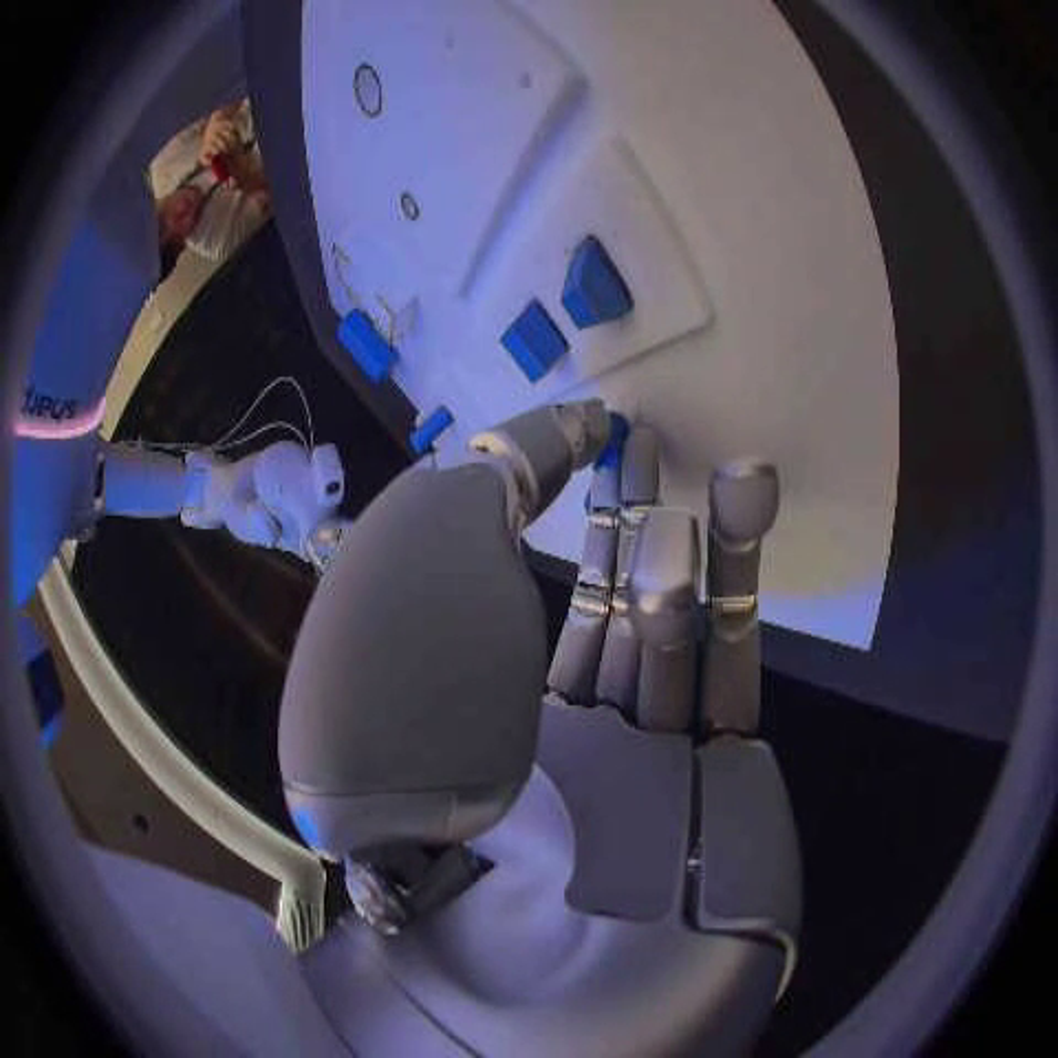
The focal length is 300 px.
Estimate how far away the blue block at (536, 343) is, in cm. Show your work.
Real size ≈ 2.0 cm
Opposite edges: (517, 317), (552, 365)
Size in the image = √((552 − 517)² + (365 − 317)²) = 59 px
Distance = focal length × real size ÷ size in the image = 300 × 2.0 ÷ 59 = 10.2 cm
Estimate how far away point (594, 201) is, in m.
0.066
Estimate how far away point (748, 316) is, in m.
0.066
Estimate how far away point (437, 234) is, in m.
0.109
